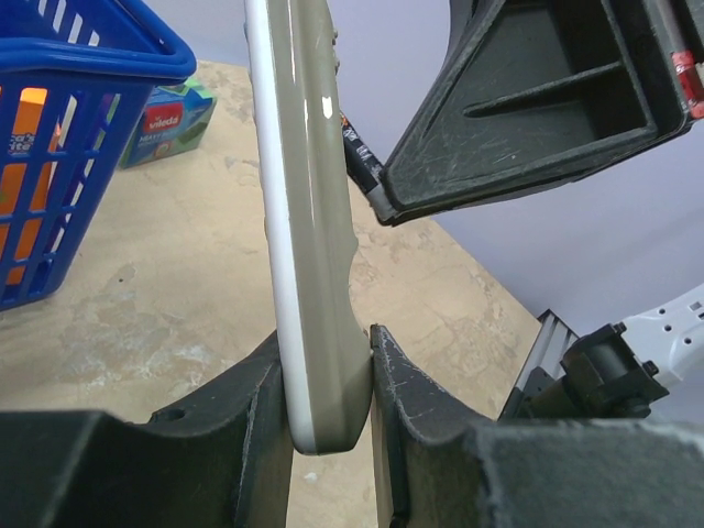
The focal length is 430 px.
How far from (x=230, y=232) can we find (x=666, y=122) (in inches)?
15.95

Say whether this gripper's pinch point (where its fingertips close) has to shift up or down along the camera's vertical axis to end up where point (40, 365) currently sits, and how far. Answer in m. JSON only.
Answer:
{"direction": "down", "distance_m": 0.039}

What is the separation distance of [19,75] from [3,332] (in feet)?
0.624

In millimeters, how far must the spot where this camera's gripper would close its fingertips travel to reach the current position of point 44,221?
198

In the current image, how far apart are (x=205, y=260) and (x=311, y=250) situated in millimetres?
341

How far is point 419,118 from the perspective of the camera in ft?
0.400

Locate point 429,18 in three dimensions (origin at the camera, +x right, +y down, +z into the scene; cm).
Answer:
(12.1, -42.8, 72.9)

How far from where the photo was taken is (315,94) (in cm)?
10.4

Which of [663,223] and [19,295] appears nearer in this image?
[19,295]

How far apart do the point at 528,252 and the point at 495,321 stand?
0.171 metres

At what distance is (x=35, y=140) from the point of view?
19.4cm

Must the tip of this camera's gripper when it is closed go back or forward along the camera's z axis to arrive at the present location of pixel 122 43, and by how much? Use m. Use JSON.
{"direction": "forward", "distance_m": 0.076}

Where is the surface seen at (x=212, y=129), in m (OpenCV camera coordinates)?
(-0.200, -0.189, 0.583)

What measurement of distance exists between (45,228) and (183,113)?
0.819 feet

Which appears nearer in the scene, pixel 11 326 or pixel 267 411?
pixel 267 411

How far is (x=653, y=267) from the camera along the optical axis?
653 millimetres

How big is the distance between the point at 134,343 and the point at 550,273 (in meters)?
0.650

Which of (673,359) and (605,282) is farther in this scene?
(605,282)

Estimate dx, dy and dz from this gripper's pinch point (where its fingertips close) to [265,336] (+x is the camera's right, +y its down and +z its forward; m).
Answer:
(-0.077, 0.038, 0.241)

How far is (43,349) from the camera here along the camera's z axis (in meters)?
0.281

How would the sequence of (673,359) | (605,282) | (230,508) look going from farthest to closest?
(605,282) > (673,359) > (230,508)

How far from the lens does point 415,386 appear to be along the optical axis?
0.093 meters

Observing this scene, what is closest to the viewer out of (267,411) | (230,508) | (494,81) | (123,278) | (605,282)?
(230,508)

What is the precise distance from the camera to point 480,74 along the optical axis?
12.7cm

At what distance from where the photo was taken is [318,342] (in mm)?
100

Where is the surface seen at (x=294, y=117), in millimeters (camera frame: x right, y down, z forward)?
(-15, -35, 101)

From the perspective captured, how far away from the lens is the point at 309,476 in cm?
32.0
